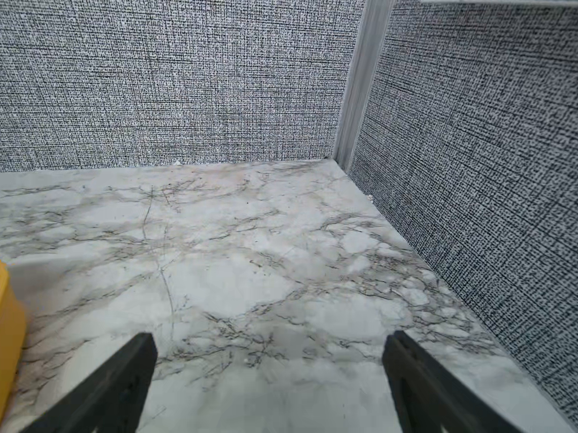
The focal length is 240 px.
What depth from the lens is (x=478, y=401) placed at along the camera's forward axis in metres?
0.07

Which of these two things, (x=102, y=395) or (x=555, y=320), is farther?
(x=555, y=320)

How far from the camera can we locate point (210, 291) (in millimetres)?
285

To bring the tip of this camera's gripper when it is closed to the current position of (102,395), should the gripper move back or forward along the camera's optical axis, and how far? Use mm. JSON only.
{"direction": "back", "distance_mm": 30}

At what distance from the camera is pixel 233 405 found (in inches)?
8.03

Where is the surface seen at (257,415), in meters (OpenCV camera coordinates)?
(-0.027, 0.153, 0.202)

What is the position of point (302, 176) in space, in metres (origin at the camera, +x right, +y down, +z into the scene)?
(0.028, -0.081, 0.524)

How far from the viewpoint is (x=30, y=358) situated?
0.20 metres

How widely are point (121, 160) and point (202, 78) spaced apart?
23.0 cm

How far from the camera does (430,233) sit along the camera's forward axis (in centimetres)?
39.0

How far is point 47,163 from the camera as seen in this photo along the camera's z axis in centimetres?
43.6

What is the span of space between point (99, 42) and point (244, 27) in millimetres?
249

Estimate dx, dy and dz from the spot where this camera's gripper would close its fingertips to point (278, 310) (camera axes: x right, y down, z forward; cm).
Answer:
(-0.6, 5.0, 18.2)

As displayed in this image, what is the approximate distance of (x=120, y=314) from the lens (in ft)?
0.80

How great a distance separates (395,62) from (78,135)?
0.61m

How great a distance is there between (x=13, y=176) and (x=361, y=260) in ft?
2.05

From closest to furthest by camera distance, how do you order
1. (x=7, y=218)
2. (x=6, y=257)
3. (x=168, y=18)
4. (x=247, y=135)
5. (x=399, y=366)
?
1. (x=399, y=366)
2. (x=6, y=257)
3. (x=7, y=218)
4. (x=168, y=18)
5. (x=247, y=135)

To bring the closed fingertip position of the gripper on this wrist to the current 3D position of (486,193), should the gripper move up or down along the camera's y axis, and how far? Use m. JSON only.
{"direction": "up", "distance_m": 0.076}

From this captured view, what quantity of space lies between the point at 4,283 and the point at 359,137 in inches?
22.56

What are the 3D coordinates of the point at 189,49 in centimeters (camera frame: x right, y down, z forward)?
(-18.2, -28.5, 42.3)

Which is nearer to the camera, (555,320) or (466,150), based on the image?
(555,320)

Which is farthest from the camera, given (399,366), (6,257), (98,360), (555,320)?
(6,257)

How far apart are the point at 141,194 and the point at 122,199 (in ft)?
0.10

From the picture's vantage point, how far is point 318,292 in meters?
0.30

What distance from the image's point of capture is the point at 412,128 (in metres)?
0.42

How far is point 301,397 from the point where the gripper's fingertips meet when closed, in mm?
157

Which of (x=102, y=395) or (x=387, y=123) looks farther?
(x=387, y=123)
